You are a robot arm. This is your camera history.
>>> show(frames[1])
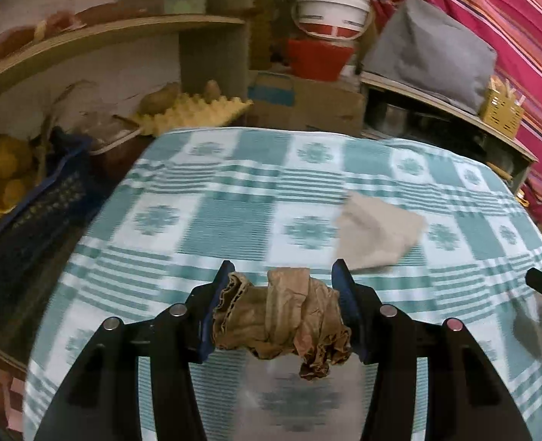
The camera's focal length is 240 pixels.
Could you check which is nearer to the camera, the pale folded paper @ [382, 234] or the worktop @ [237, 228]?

The pale folded paper

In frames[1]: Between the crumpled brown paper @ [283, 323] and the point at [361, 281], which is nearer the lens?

The crumpled brown paper @ [283, 323]

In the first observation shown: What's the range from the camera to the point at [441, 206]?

~10.2 inches

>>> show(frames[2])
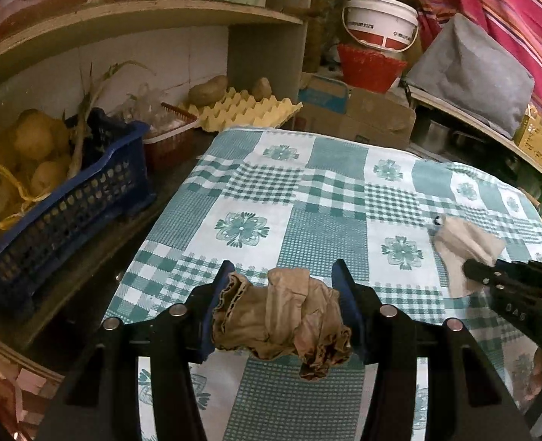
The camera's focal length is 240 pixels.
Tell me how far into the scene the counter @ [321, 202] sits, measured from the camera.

~9.9 inches

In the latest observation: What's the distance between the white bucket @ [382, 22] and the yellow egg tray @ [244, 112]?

~24.9 inches

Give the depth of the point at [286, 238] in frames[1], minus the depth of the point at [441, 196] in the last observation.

-2.4 inches

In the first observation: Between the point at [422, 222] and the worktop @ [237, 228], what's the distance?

~7.3 inches

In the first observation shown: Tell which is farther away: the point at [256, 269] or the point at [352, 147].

The point at [352, 147]

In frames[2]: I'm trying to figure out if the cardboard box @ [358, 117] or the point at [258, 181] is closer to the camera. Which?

The point at [258, 181]

